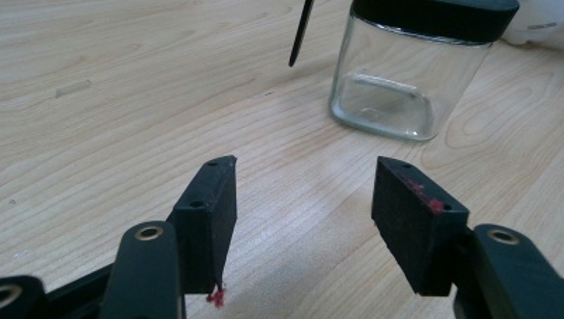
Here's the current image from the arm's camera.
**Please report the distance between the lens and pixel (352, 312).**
I'd estimate 0.12 m.

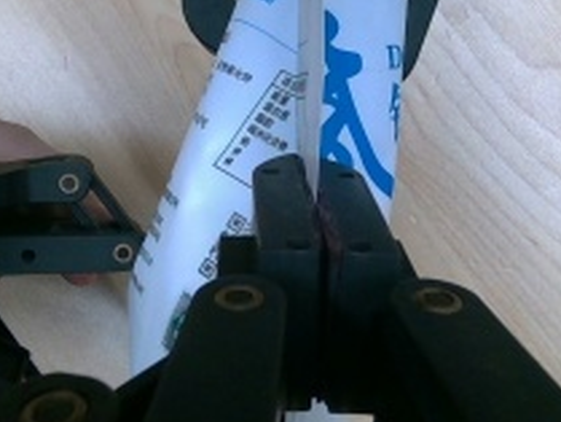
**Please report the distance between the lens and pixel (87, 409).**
I'd estimate 0.06 m.

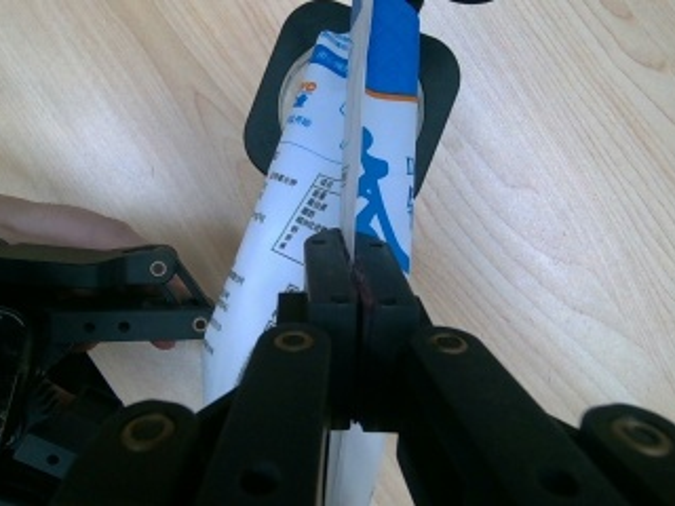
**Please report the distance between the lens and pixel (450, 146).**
I'd estimate 0.26 m.

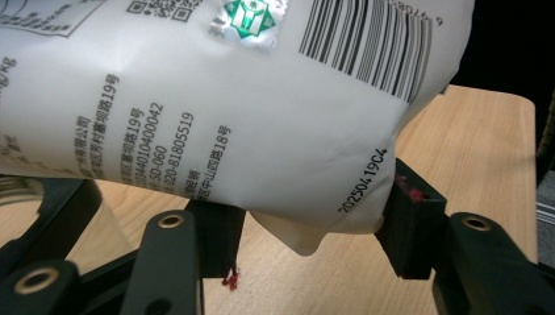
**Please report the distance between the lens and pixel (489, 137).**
I'd estimate 0.26 m.

